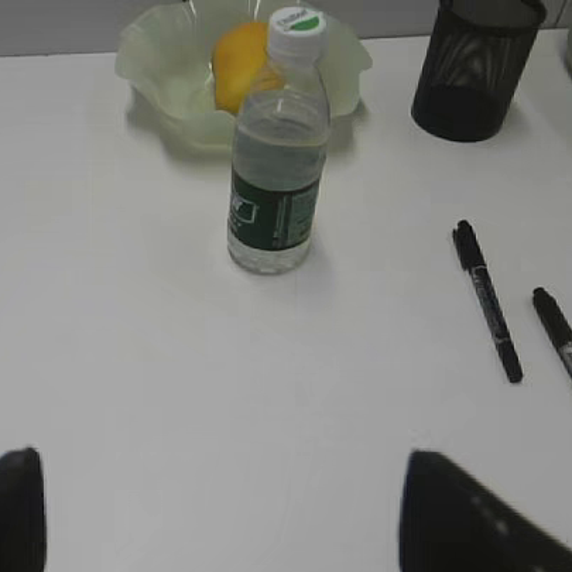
The axial distance from the jaws to the bottle seen at (x=277, y=157) is 13 inches.
Aligning the TCP with the bottle seen at (x=277, y=157) requires a shift to the right.
In my own camera frame, to point at the bottle seen at (x=277, y=157) I have to go up.
